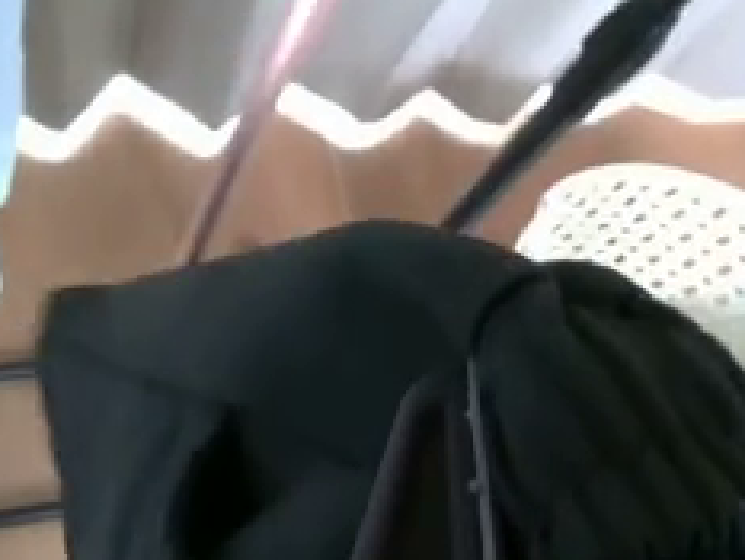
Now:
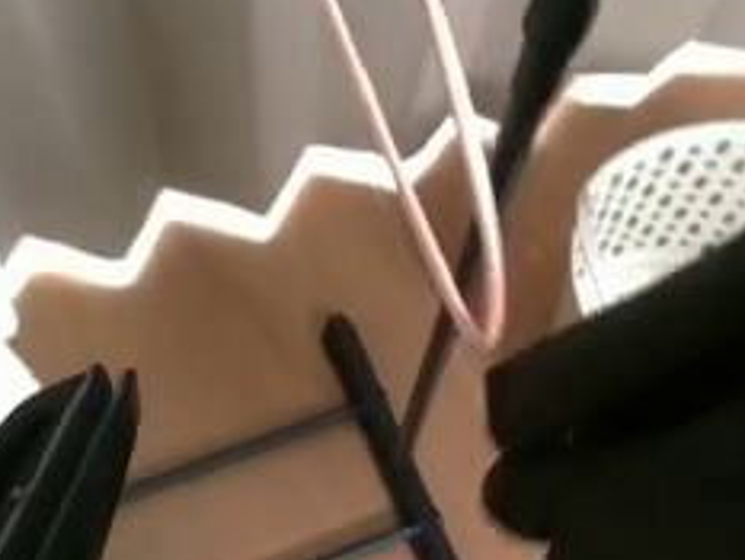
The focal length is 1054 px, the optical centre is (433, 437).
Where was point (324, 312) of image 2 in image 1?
[252, 242]
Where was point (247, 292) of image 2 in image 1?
[178, 202]
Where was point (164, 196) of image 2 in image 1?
[117, 85]
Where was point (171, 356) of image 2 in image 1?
[81, 243]
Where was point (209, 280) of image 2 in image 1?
[142, 179]
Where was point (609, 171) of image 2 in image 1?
[565, 185]
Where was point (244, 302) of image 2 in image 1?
[173, 209]
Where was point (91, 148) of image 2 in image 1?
[68, 14]
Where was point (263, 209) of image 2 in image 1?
[215, 128]
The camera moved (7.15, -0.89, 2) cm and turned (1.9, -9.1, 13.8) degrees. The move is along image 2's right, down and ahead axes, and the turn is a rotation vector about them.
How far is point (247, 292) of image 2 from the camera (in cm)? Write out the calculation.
Same point in image 1: (178, 202)
Lens distortion: small
With the camera's turn undone = (178, 202) rotated by (-1.9, 9.1, -13.8) degrees = (307, 290)
Shift in x = 307 - 247 = 60 px
Pixels from centre = 307 - 433 = -126 px
Depth = (focal length * move right - pixels from centre * move ahead) / shift = (1054 * 7.15 - (-126) * 2) / 60 = (7536.1 - (-252)) / 60 = 7788.1 / 60 = 129.8 cm
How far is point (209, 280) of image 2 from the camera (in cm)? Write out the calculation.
Same point in image 1: (142, 179)
Lens distortion: small
With the camera's turn undone = (142, 179) rotated by (-1.9, 9.1, -13.8) degrees = (269, 278)
Shift in x = 269 - 209 = 60 px
Pixels from centre = 269 - 433 = -164 px
Depth = (focal length * move right - pixels from centre * move ahead) / shift = (1054 * 7.15 - (-164) * 2) / 60 = (7536.1 - (-328)) / 60 = 7864.1 / 60 = 131.1 cm
